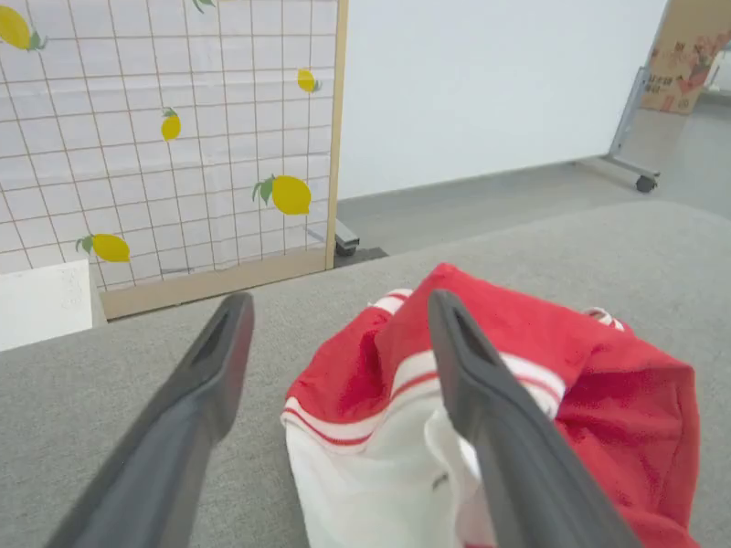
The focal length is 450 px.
I'd like to know the distance between pixel x=30, y=132 and pixel x=505, y=195. Measure in mm. No need to be exact.
1244mm
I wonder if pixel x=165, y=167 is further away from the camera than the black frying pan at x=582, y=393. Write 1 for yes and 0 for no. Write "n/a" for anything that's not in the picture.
n/a
